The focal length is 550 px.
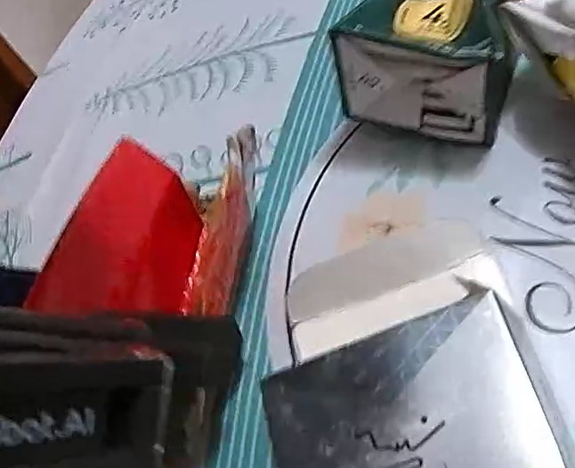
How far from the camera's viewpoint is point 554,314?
12.8cm

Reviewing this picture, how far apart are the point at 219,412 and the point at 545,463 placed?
96 mm

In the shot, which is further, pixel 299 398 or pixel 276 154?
pixel 276 154

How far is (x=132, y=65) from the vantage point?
0.307 m

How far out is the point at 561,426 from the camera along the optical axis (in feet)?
0.352

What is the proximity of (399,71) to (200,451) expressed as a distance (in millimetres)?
128

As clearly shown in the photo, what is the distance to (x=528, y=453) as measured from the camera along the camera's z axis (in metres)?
0.095

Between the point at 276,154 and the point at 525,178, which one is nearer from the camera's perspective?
the point at 525,178

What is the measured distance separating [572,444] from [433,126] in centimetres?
10.7

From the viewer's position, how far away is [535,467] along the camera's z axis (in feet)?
0.304

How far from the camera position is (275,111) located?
220 mm

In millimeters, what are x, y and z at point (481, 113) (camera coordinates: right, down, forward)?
(56, -38, 157)

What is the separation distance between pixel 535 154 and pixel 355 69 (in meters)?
0.063

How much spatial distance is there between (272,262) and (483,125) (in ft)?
0.259

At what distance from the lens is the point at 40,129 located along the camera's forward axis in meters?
0.323

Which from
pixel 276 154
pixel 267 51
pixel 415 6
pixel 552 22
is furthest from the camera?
pixel 267 51

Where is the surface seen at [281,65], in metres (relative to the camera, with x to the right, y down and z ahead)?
(-0.006, -0.075, 0.237)

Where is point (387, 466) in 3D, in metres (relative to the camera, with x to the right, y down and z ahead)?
(0.020, 0.049, 0.107)

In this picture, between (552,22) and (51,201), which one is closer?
(552,22)

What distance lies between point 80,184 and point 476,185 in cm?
19.0

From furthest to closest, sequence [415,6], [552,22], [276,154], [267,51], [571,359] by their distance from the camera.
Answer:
[267,51] > [276,154] > [415,6] > [552,22] > [571,359]

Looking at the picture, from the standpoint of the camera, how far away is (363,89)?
0.570 feet

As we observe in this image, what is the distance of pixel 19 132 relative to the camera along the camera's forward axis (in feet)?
1.116
